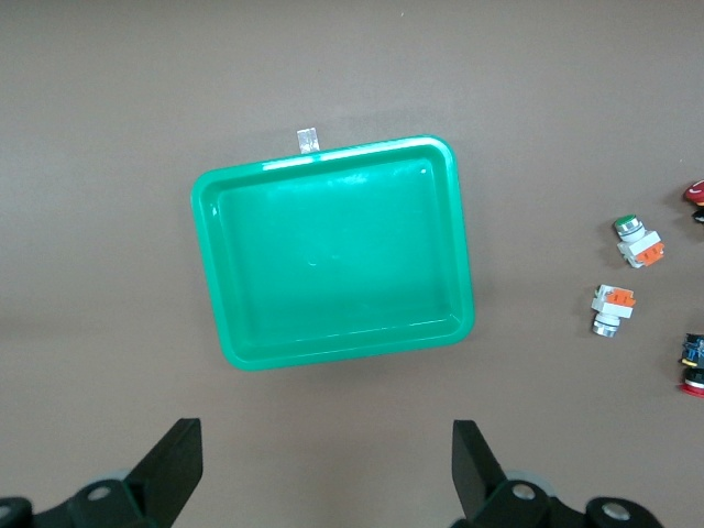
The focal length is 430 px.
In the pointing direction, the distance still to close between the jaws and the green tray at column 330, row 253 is 40.7 cm.
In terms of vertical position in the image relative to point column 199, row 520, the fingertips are further up.
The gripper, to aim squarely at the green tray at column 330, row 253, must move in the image up.
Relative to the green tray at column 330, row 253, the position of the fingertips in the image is lower.
